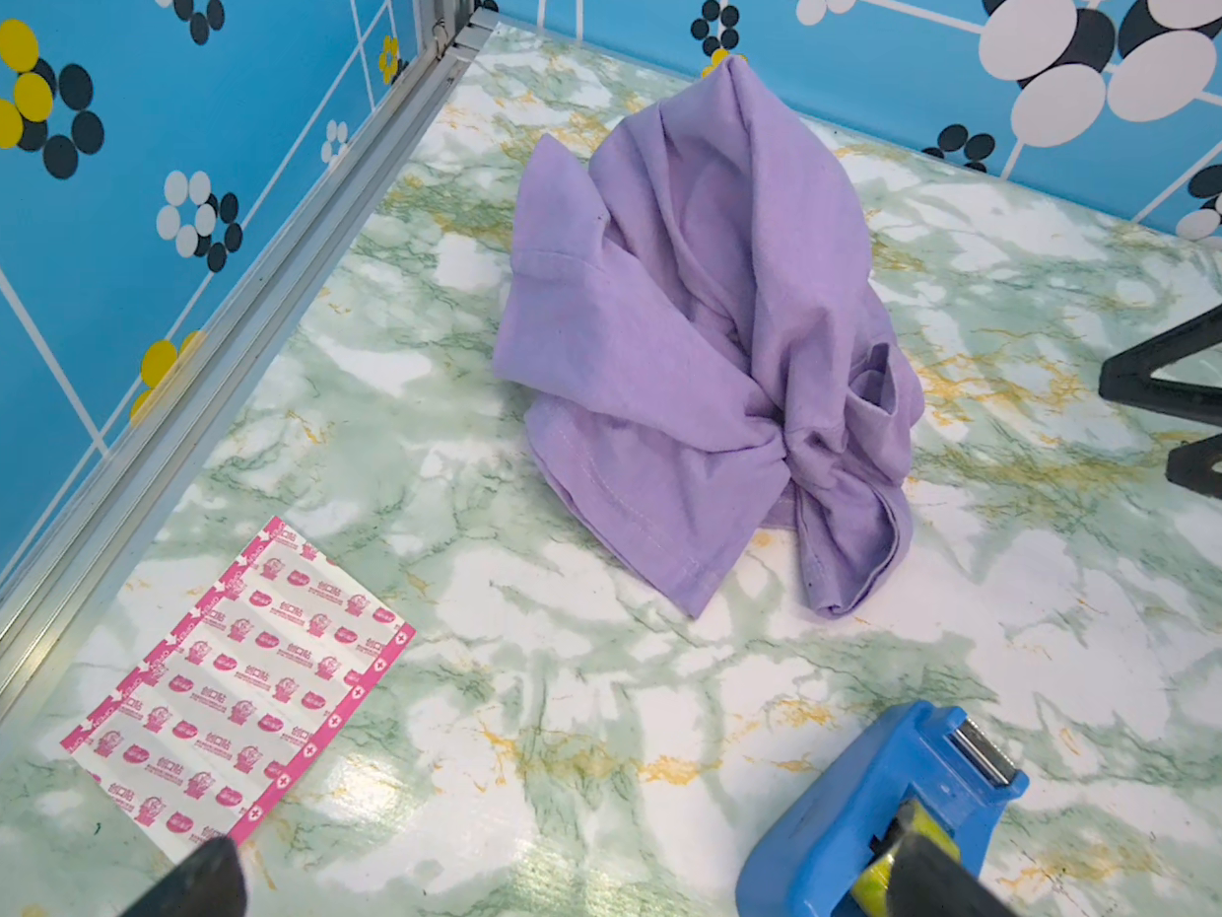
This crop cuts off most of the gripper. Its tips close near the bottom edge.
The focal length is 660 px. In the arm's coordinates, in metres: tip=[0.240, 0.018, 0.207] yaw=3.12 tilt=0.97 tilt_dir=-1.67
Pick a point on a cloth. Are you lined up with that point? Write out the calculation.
Cloth: at (695, 324)
Going straight down, the gripper lands at: (498, 883)
Error right in the image ≈ 0.086 m
Error up in the image ≈ 0.223 m
Image right, in the arm's axes = (cos(yaw), sin(yaw)) = (cos(3.12), sin(3.12)) = (-1.000, 0.022)
Image up, in the arm's axes = (-sin(yaw), cos(yaw)) = (-0.022, -1.000)
Move = error right × image right + error up × image up = 0.086 × (-1.000, 0.022) + 0.223 × (-0.022, -1.000) = (-0.091, -0.221) m
Target = tip + move = (0.240, 0.018) + (-0.091, -0.221) = (0.149, -0.203) m
Length of the move = √((-0.091)² + (-0.221)²) = 0.239 m
Lined up (within 0.02 m)? 0.239 ≥ 0.02, so no
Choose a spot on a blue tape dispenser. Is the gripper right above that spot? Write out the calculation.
Blue tape dispenser: at (918, 776)
Going straight down, the gripper lands at: (498, 883)
Error right in the image ≈ 0.167 m
Error up in the image ≈ 0.034 m
Image right, in the arm's axes = (cos(yaw), sin(yaw)) = (cos(3.12), sin(3.12)) = (-1.000, 0.022)
Image up, in the arm's axes = (-sin(yaw), cos(yaw)) = (-0.022, -1.000)
Move = error right × image right + error up × image up = 0.167 × (-1.000, 0.022) + 0.034 × (-0.022, -1.000) = (-0.168, -0.030) m
Target = tip + move = (0.240, 0.018) + (-0.168, -0.030) = (0.072, -0.012) m
Length of the move = √((-0.168)² + (-0.030)²) = 0.171 m
Lined up (within 0.02 m)? 0.171 ≥ 0.02, so no
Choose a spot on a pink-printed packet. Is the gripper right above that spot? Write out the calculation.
Pink-printed packet: at (241, 694)
Going straight down, the gripper lands at: (498, 883)
Error right in the image ≈ -0.113 m
Error up in the image ≈ 0.069 m
Image right, in the arm's axes = (cos(yaw), sin(yaw)) = (cos(3.12), sin(3.12)) = (-1.000, 0.022)
Image up, in the arm's axes = (-sin(yaw), cos(yaw)) = (-0.022, -1.000)
Move = error right × image right + error up × image up = -0.113 × (-1.000, 0.022) + 0.069 × (-0.022, -1.000) = (0.111, -0.071) m
Target = tip + move = (0.240, 0.018) + (0.111, -0.071) = (0.351, -0.053) m
Length of the move = √(0.111² + (-0.071)²) = 0.132 m
Lined up (within 0.02 m)? 0.132 ≥ 0.02, so no
